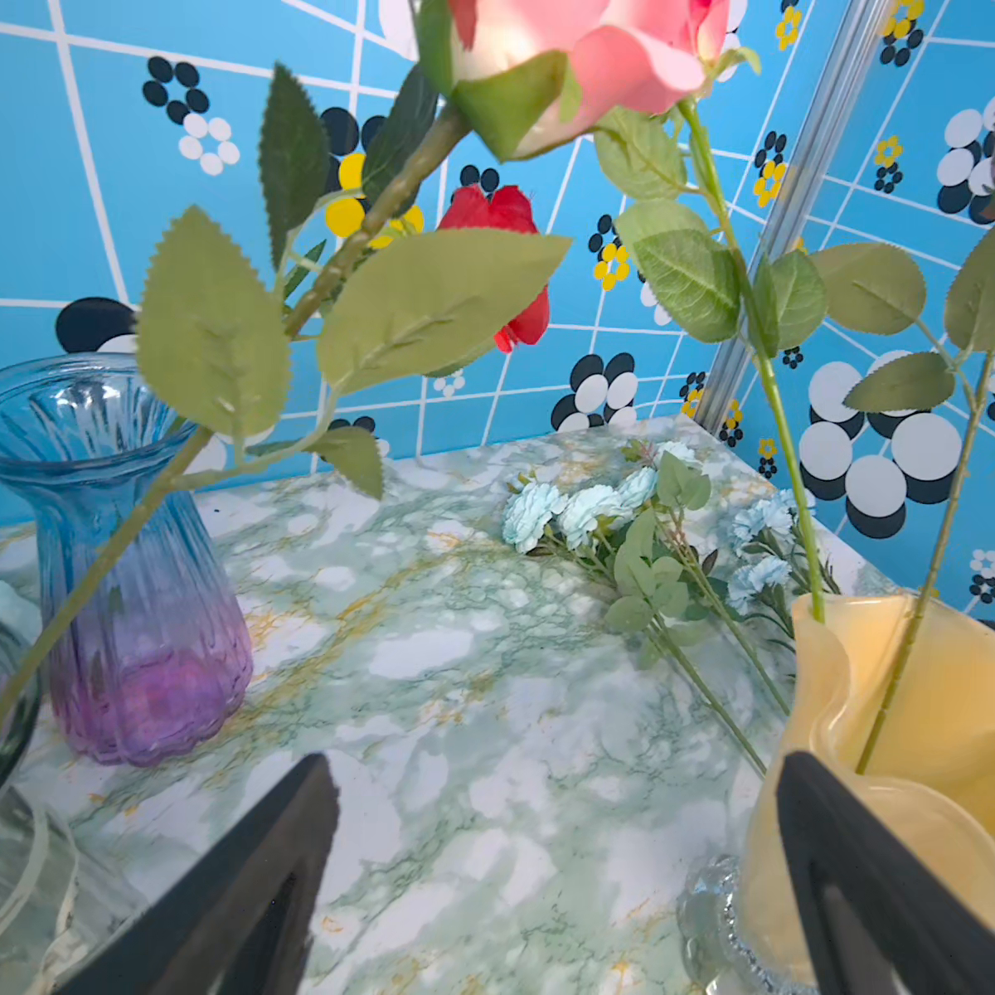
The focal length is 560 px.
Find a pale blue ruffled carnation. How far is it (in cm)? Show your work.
Pixel: (539, 502)
Edges: (508, 543), (550, 483)
Apparent size = sqrt((550 - 508)**2 + (543 - 483)**2) = 73 px
Physical size ~ 7.3 cm
Distance = focal length * physical size / apparent size = 560 * 7.3 / 73 = 56.0 cm
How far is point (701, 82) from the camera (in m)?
0.13
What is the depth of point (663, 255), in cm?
22.6
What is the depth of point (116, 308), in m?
0.43
